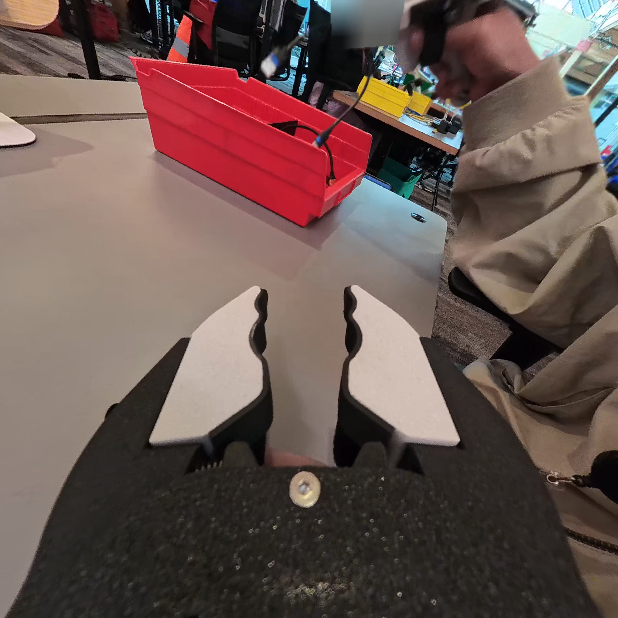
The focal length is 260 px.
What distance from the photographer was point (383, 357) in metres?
0.083

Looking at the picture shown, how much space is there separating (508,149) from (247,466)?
1.316 ft

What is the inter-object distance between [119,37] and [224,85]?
16.290ft

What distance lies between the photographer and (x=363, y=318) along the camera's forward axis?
10.2cm

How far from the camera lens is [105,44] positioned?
126.72 inches

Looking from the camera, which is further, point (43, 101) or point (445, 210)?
point (445, 210)

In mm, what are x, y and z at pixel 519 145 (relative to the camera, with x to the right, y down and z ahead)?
(235, -182, 288)

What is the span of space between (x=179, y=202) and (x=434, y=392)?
35.5 cm

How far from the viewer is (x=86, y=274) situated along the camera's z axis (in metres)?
0.216

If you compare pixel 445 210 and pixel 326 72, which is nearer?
pixel 326 72

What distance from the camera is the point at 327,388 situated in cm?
21.1

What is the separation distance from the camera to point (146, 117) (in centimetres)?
47.0

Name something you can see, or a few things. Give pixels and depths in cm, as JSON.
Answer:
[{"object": "grey table", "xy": [100, 267], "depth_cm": 22.4}]

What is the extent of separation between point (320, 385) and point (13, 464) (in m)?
0.177

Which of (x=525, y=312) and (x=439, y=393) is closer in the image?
(x=439, y=393)

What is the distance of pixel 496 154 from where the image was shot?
30.4cm

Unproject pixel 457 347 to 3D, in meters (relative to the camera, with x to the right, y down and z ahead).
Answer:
(0.802, 0.209, 1.400)

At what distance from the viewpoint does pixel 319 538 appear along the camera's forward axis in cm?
4.3
